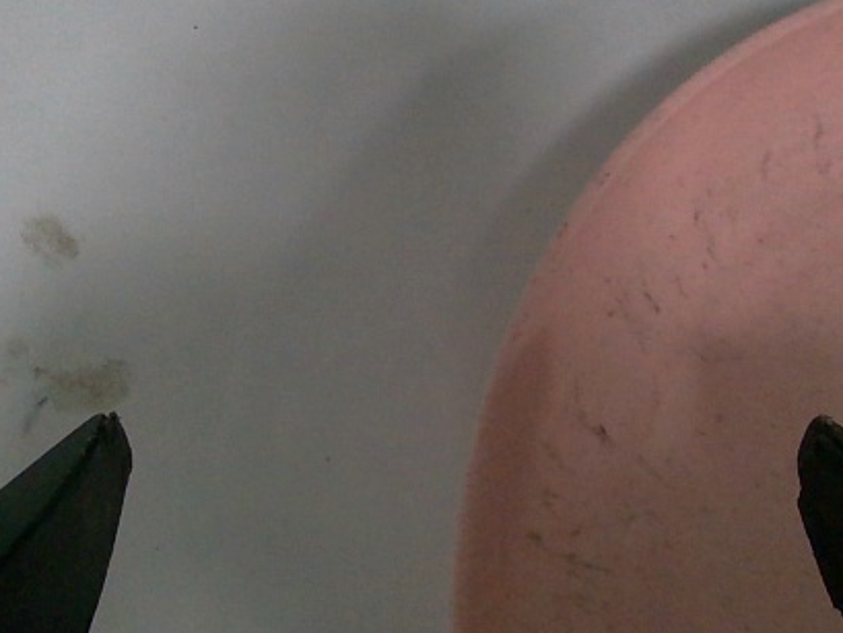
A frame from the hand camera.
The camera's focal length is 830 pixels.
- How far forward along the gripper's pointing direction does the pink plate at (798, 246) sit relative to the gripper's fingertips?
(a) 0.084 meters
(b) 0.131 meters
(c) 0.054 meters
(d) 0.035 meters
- c
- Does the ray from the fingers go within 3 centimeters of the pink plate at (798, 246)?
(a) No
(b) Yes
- a
